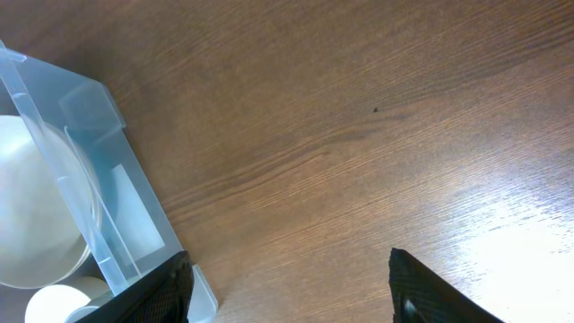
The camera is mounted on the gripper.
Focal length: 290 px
For a straight-on approach to the container at (60, 101), what lateral and vertical repositioning does the gripper need first?
A: 23.0 centimetres left, then 0.4 centimetres up
B: 23.0 centimetres right, then 0.4 centimetres up
A
Distance the end effector must still advance to come level with the container at (60, 101)?
A: 44.7 centimetres
B: 21.9 centimetres
B
